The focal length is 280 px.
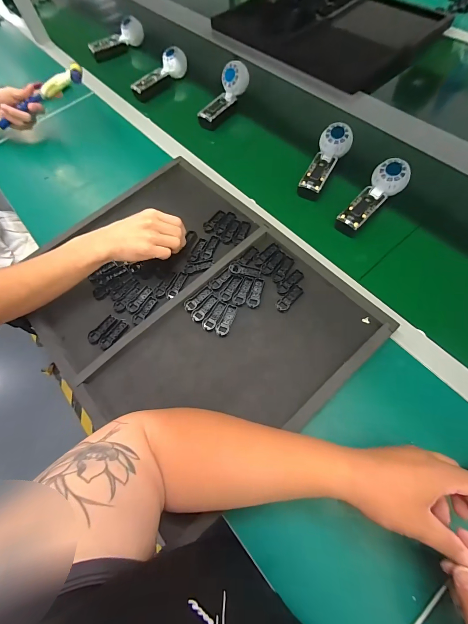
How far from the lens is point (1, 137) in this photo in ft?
2.484

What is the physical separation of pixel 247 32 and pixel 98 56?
1.515 feet

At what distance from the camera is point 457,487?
0.921ft

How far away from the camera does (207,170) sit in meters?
0.602

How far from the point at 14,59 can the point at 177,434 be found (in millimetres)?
1392

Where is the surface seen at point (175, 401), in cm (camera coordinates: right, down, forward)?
(-8.8, 13.4, 42.4)

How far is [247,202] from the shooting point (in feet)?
1.820

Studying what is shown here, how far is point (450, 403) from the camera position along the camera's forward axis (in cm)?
39.9

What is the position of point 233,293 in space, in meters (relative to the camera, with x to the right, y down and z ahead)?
(-0.002, -0.032, 0.481)

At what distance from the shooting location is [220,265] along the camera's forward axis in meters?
0.502

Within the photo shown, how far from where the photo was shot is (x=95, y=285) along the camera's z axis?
510 millimetres

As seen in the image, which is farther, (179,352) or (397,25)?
(397,25)

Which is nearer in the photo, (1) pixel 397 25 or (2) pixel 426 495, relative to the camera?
(2) pixel 426 495

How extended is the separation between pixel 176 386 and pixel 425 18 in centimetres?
117.8

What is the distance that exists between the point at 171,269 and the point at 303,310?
244mm

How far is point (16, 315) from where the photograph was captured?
0.435m

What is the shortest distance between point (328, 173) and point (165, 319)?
0.433 meters

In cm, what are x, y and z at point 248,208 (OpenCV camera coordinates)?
(2.9, -19.9, 54.5)

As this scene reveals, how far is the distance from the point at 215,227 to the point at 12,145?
2.094ft

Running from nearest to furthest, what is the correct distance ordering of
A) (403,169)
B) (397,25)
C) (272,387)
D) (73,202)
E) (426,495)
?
1. (426,495)
2. (272,387)
3. (403,169)
4. (73,202)
5. (397,25)

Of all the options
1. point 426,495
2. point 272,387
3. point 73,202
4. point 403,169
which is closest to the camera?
point 426,495

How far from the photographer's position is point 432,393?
0.407m
